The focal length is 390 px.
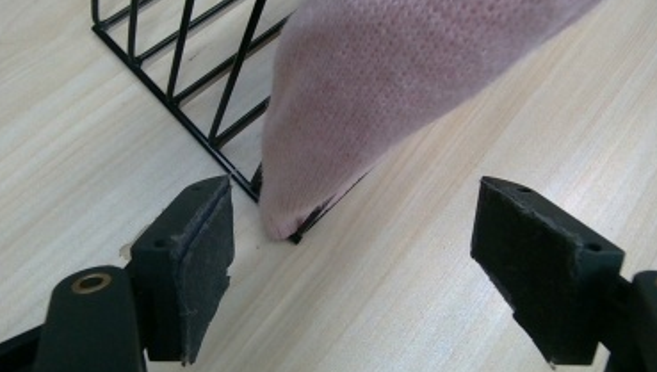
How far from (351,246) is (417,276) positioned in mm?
36

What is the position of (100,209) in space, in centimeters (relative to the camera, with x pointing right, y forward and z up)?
(-11.0, 18.4, -1.1)

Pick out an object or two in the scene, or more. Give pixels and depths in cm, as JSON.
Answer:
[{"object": "pink cloth", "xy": [406, 63], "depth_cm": 7.1}]

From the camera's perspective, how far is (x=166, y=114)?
202 millimetres

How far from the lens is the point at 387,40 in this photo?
0.070 metres

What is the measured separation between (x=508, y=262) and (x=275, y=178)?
7.1cm

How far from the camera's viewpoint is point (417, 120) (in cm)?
8.2

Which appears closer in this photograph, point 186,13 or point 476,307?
point 186,13

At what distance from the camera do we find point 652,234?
0.717 feet

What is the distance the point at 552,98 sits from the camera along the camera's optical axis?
236 millimetres

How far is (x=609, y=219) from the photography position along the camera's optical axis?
0.714 ft

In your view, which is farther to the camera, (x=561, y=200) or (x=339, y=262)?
(x=561, y=200)

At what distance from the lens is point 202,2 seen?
22.6cm

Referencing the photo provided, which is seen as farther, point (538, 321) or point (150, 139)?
point (150, 139)

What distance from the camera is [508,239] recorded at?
0.092 metres

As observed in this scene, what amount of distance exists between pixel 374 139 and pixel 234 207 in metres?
0.122

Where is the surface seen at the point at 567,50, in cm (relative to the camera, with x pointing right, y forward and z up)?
(15.4, 24.9, 8.7)

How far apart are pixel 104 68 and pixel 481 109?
0.702 ft
